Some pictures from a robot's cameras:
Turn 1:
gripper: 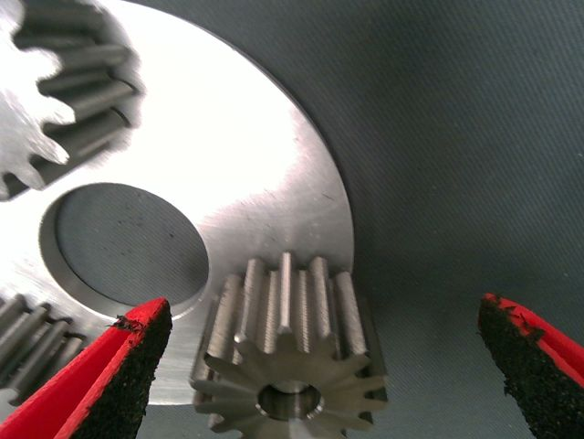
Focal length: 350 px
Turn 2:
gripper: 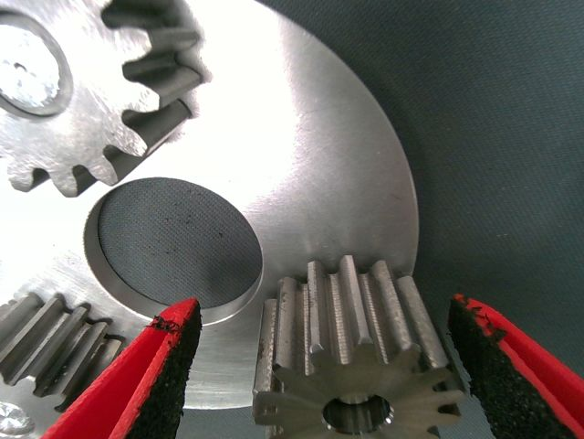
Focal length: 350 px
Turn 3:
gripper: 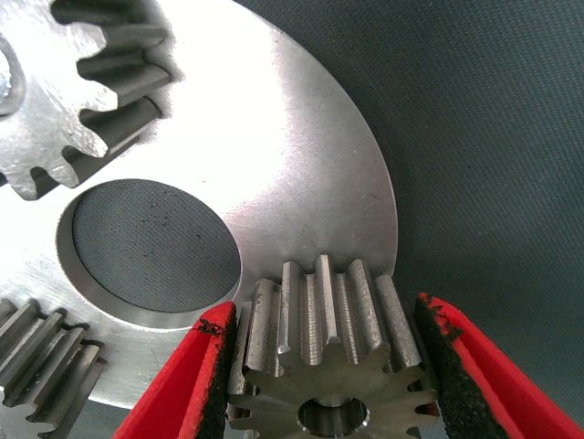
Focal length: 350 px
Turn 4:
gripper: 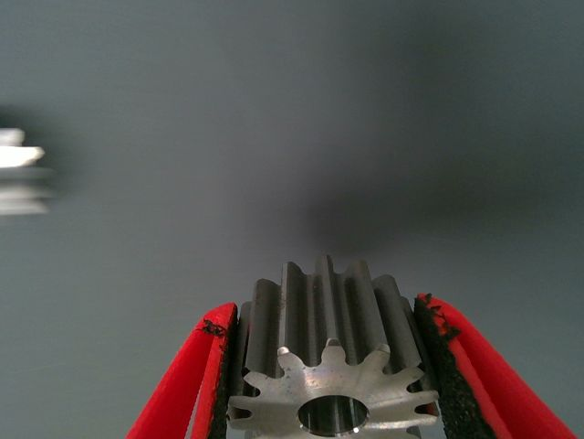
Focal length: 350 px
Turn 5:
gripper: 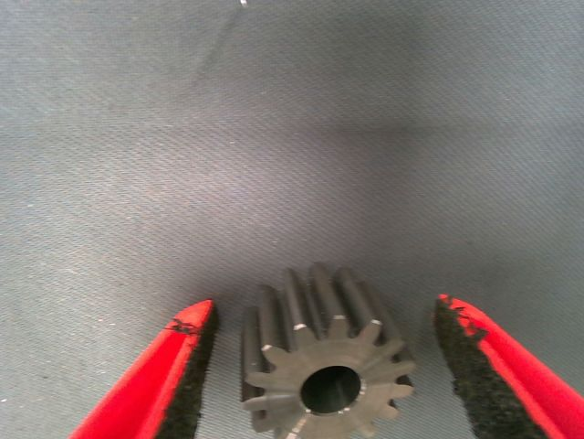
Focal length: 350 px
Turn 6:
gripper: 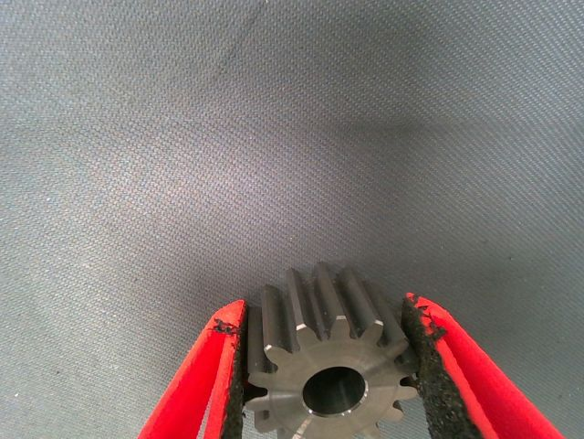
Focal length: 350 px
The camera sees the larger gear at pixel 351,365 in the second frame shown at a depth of 7.5 cm.
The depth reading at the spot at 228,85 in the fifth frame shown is 8.0 cm.
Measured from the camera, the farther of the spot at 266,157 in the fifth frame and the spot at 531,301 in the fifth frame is the spot at 531,301 in the fifth frame.
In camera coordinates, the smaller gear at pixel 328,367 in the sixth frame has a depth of 7.7 cm.
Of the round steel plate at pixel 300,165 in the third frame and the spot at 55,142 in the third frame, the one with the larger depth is the round steel plate at pixel 300,165 in the third frame.
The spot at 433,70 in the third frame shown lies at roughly 8.2 cm from the camera.
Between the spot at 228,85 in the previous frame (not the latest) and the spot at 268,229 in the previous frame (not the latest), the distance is 3.7 cm.
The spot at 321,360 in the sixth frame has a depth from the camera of 7.6 cm.
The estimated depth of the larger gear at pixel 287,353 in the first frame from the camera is 7.9 cm.
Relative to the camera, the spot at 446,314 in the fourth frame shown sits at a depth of 8.0 cm.
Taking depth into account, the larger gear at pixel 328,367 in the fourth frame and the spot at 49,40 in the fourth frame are 14.1 cm apart.
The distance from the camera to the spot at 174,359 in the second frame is 7.8 cm.
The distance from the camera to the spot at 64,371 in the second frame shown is 9.5 cm.
